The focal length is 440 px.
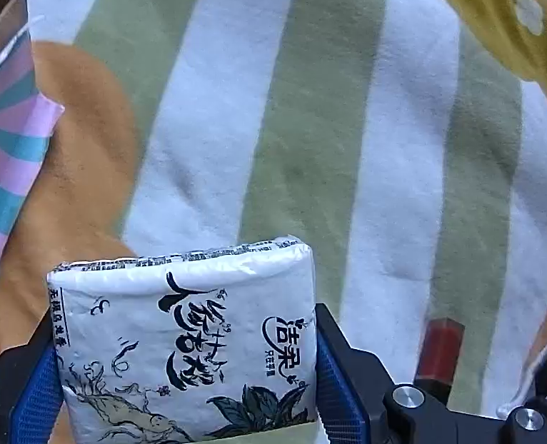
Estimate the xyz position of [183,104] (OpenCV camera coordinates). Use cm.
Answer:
(-5.7, -7.6, 27.4)

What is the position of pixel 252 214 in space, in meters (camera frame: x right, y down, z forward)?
(-0.013, -0.005, 0.270)

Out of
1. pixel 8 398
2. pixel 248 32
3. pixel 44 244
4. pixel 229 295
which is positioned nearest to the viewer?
pixel 8 398

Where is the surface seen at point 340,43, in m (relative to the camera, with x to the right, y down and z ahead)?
(0.056, -0.136, 0.320)

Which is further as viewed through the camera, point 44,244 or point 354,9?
point 354,9

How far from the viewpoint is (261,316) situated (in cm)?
9.9

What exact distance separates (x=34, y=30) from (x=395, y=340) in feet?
1.071

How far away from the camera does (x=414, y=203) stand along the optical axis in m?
0.320

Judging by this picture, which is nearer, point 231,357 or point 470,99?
point 231,357

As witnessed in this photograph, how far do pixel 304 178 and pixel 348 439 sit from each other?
0.223 metres

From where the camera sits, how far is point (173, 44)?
283 millimetres

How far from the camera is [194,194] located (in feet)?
0.854

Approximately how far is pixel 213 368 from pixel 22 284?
6.27 inches

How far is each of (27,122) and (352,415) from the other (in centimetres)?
23.3

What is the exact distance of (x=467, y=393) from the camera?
293 mm

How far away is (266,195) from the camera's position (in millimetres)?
279

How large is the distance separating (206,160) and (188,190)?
0.024m

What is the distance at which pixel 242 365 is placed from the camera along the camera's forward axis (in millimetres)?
98

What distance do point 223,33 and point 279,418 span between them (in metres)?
0.270

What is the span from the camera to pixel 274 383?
10.0 centimetres

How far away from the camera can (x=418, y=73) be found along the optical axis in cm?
33.3

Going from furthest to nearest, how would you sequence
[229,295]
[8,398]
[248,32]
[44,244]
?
[248,32], [44,244], [229,295], [8,398]
